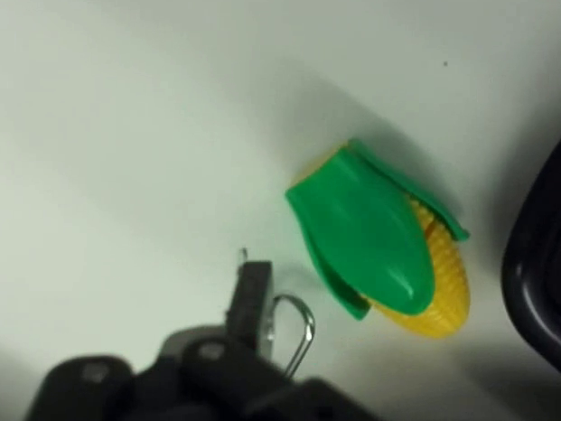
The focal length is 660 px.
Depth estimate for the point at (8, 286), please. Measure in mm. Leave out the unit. 252
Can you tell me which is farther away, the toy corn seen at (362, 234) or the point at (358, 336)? point at (358, 336)
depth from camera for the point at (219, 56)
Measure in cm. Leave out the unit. 23.8
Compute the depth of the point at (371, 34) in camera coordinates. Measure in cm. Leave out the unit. 23.6
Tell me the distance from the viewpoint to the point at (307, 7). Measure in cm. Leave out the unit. 23.5
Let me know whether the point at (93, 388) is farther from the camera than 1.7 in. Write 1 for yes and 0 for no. 1
